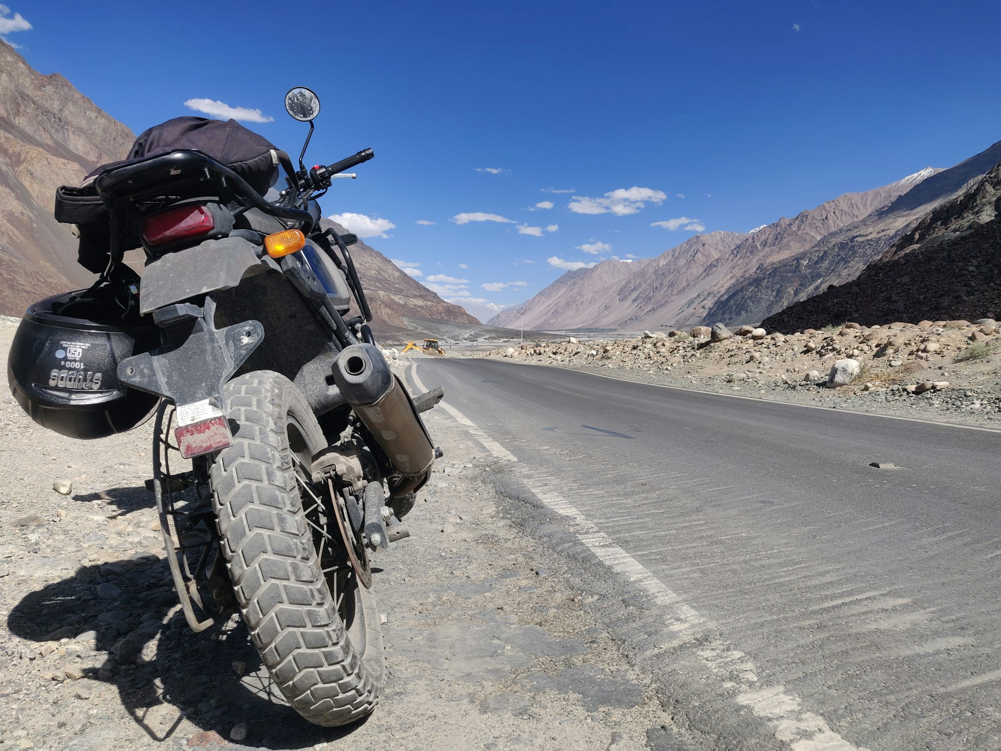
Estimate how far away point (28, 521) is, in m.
3.60
